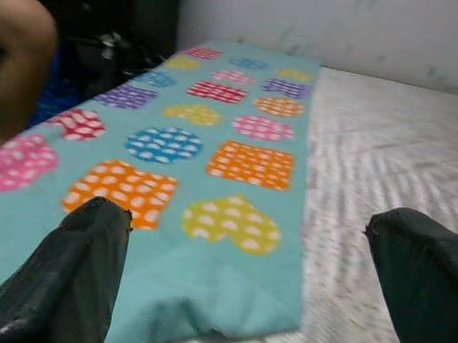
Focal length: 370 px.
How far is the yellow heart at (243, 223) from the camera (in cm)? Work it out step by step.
True size ≈ 12.4 cm
Endpoints: (188, 208), (280, 233)
Size in the image = sqrt((280 - 188)^2 + (233 - 208)^2) = 95 px
Distance from the camera = focal length * true size / size in the image = 370 * 12.4 / 95 = 48.3 cm
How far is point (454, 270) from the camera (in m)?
0.07
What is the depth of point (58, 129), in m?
0.61
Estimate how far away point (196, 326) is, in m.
0.32
